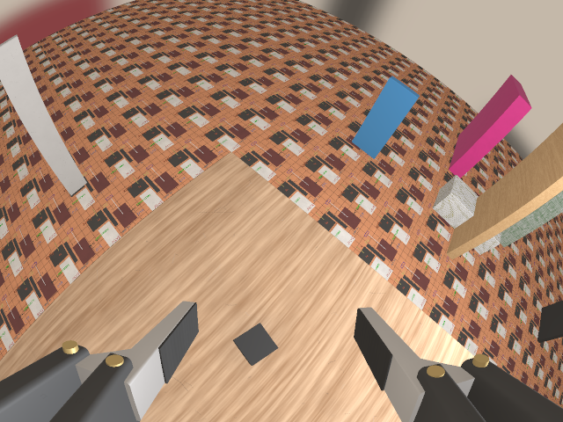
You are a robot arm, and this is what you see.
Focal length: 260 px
**What's the depth of the block at pixel (255, 344) in this frame? Round it.**
About 0.3 metres

**Going by depth from the camera, is point (179, 124) the nearer one relative to point (25, 281)? Reply YES or NO.**
NO

**Tell me how far into the scene point (153, 124) sits, measured from the camera. Round it.**
About 1.6 metres

